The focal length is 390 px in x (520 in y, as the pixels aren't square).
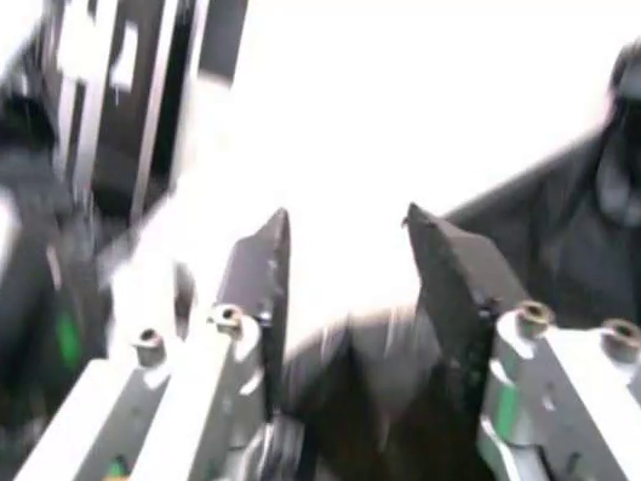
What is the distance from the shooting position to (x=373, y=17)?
21.01 inches

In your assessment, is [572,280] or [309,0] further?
[309,0]

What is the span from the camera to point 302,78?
0.611 meters

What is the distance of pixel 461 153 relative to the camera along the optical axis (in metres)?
0.459

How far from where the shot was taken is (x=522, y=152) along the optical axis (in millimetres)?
418

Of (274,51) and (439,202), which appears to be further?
(274,51)

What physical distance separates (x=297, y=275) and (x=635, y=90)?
0.427 meters

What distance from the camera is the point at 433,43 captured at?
0.482m

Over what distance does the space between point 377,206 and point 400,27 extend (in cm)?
17.7

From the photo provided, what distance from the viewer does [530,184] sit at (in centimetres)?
37.7

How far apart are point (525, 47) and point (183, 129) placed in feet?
2.981

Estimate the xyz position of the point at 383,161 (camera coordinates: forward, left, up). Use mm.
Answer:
(521, -83, 78)

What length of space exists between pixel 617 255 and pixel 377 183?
0.264 metres

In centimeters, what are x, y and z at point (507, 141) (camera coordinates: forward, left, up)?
(42.8, -20.2, 8.1)

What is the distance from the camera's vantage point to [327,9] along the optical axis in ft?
1.910

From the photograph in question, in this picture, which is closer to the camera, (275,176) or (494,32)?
(494,32)

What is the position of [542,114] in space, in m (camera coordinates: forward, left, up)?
(0.407, -0.228, 0.098)

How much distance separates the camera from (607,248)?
362 millimetres

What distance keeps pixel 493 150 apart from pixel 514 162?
24 mm

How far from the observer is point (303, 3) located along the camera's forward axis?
61.1 centimetres

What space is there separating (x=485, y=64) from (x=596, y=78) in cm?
10.7
